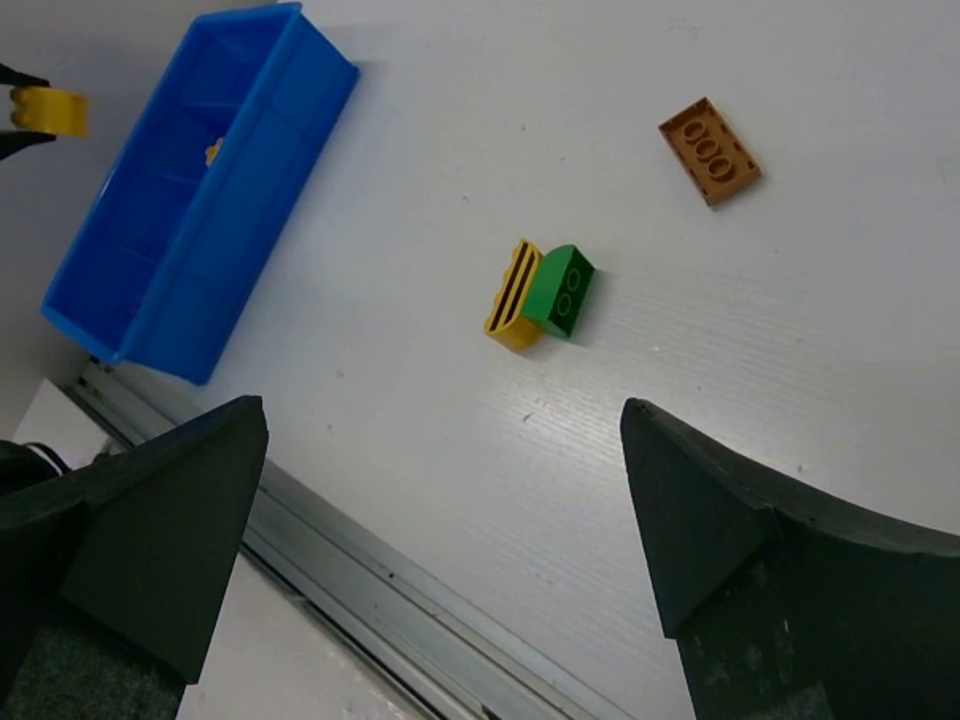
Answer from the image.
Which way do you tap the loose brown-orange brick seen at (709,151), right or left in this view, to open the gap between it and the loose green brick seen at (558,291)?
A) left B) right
B)
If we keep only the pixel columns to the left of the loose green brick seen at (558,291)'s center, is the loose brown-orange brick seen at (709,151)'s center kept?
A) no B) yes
A)
